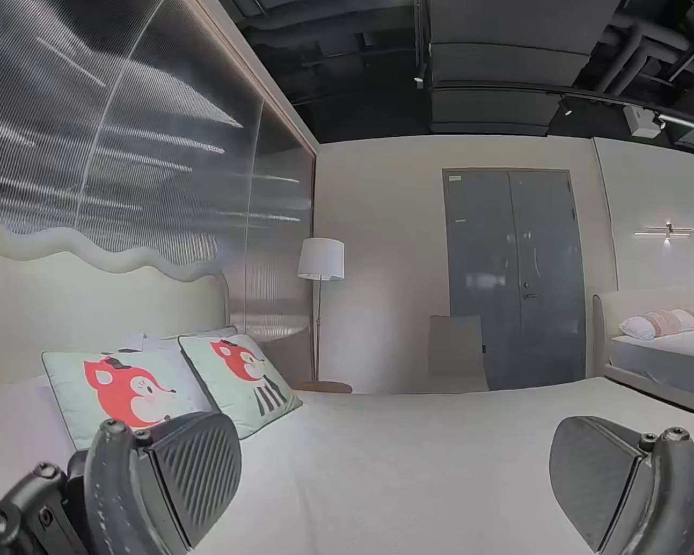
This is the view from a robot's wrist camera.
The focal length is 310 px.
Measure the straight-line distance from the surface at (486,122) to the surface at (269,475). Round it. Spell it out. three hundred thirty-six centimetres
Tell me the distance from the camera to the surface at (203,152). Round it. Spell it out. one hundred fifty-two centimetres
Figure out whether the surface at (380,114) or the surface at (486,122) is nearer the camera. the surface at (486,122)
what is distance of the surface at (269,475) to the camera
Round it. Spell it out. sixty-five centimetres
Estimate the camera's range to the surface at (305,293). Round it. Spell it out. two hundred ninety-two centimetres
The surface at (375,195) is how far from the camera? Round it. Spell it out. three hundred nine centimetres
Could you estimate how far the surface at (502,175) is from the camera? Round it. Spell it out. two hundred seventy-seven centimetres
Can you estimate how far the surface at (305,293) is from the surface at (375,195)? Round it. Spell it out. one hundred twenty-three centimetres
